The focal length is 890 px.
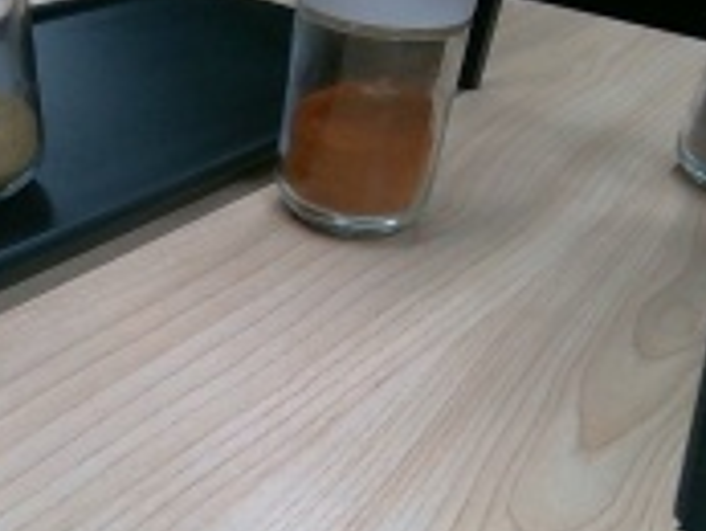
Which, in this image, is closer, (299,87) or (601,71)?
(299,87)

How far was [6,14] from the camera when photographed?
29.1cm

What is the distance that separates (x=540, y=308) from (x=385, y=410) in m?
0.092

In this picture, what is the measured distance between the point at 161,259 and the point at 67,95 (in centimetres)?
14.2

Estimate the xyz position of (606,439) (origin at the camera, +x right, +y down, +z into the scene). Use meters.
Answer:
(0.072, 0.052, 0.281)

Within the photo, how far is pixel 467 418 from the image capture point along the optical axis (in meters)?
0.279

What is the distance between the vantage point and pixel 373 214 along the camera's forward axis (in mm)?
357

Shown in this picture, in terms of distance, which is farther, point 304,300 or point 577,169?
point 577,169

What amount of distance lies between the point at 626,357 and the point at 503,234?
0.282 ft

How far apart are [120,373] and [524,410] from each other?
0.124 m

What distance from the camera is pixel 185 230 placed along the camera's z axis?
13.87 inches

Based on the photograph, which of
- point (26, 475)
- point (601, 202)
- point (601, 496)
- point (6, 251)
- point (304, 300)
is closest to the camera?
point (26, 475)

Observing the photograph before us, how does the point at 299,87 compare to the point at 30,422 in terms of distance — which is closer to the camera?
the point at 30,422

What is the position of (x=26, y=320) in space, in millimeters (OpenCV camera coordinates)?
(-109, 18, 282)

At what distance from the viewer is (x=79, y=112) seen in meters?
0.410

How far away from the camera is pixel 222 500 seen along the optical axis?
229 millimetres

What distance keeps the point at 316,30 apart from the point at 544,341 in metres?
0.135

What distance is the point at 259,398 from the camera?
26.9 centimetres

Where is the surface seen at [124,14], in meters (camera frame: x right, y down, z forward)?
(-0.148, -0.164, 0.565)

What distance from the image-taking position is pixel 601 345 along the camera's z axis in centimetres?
32.6

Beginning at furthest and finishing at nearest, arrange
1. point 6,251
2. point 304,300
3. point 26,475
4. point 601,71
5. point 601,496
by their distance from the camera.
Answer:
point 601,71, point 304,300, point 6,251, point 601,496, point 26,475

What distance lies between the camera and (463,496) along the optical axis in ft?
0.816

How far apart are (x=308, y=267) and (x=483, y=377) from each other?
0.264 feet
